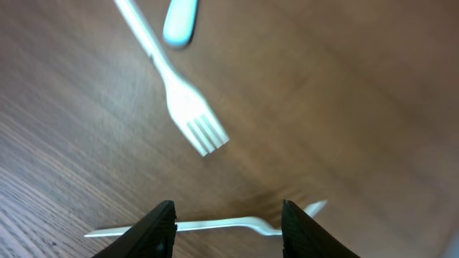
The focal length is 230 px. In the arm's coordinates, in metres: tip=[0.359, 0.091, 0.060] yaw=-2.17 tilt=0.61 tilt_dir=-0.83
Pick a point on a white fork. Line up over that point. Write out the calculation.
White fork: pixel (190, 118)
Going straight down, the gripper lands at: (211, 188)
Offset right in the image ≈ -0.016 m
Offset up in the image ≈ 0.052 m
Image right, in the arm's axes = (cos(yaw), sin(yaw)) = (cos(-2.17), sin(-2.17)) = (-0.564, -0.826)
Image up, in the arm's axes = (-sin(yaw), cos(yaw)) = (0.826, -0.564)
Move = offset right * image right + offset up * image up = -0.016 * (-0.564, -0.826) + 0.052 * (0.826, -0.564) = (0.052, -0.016) m
Goal = tip + move = (0.359, 0.091) + (0.052, -0.016) = (0.411, 0.075) m
Length of the move = sqrt(0.052^2 + (-0.016)^2) = 0.054 m
Lined up to begin with (within 0.02 m)? 0.054 >= 0.02, so no
